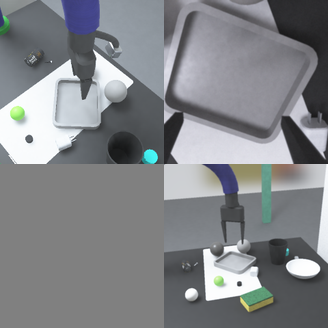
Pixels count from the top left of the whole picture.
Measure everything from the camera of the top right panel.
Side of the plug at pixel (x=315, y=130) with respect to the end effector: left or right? The plug at pixel (x=315, y=130) lies to the gripper's right.
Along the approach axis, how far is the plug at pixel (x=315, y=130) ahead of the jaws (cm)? The gripper's remaining advance to be level with the plug at pixel (x=315, y=130) is 7.0 centimetres.
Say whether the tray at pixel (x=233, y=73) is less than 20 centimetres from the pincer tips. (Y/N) Y
